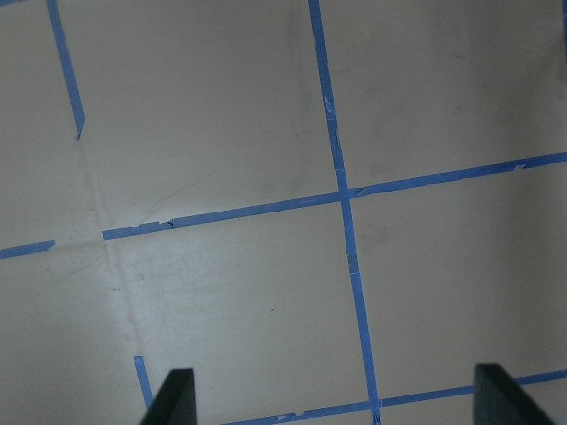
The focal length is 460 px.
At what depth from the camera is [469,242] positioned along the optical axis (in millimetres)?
472

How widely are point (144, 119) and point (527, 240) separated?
0.410 meters

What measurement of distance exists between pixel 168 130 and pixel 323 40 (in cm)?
17.4

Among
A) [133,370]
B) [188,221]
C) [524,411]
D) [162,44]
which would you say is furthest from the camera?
[133,370]

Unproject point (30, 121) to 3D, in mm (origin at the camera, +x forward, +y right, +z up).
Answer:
(458, -250, 90)

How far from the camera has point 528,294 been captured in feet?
1.581

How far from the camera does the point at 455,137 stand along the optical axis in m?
0.451

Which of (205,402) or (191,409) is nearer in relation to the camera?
(191,409)

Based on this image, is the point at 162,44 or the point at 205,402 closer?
the point at 162,44

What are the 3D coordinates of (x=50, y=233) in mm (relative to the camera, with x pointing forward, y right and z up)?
(480, -240, -22)

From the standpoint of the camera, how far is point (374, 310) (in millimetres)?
489

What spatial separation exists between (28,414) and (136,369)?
139 mm

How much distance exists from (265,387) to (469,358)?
22.7 cm

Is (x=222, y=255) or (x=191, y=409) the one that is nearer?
(x=191, y=409)

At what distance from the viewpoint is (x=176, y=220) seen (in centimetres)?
47.4

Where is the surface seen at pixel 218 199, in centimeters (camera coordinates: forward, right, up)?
(46.9, -6.7, 1.4)

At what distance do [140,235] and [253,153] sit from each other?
0.476ft

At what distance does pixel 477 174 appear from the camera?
45.8 centimetres

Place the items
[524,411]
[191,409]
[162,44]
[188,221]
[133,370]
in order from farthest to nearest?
1. [133,370]
2. [188,221]
3. [162,44]
4. [191,409]
5. [524,411]

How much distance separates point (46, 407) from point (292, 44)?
0.476 m

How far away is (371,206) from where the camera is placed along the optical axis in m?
0.467

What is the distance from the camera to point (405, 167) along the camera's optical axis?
45.8cm

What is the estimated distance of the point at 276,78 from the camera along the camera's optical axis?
1.458ft
